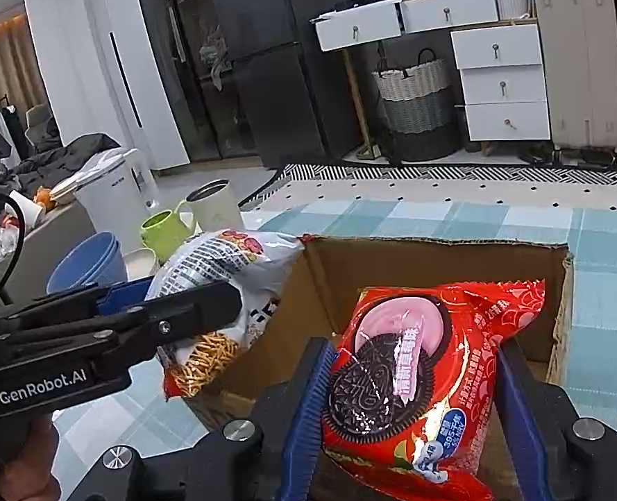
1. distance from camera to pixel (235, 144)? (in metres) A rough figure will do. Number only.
3.30
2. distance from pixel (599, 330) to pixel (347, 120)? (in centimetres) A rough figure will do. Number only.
252
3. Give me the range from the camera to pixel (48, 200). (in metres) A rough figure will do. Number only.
1.39
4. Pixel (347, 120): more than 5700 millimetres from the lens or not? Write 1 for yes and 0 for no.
0
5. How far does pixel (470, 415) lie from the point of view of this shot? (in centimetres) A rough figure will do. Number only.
9
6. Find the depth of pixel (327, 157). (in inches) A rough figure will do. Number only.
106
